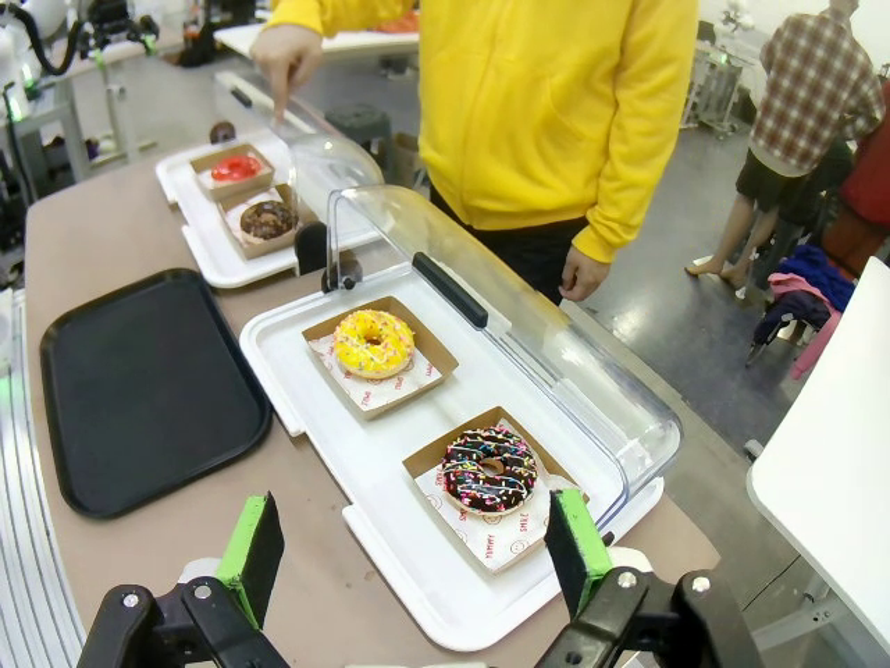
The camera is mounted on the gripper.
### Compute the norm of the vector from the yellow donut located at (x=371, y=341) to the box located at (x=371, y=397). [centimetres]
Around 7.0 cm, point to point.

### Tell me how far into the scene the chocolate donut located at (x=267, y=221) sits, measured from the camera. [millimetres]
That's 732 mm.

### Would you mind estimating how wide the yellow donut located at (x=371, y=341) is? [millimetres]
Just about 89 mm.

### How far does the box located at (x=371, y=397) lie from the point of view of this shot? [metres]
0.553 m or so.

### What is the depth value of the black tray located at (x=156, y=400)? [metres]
It's about 0.523 m away.

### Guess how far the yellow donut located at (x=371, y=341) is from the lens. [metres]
It's 0.587 m away.

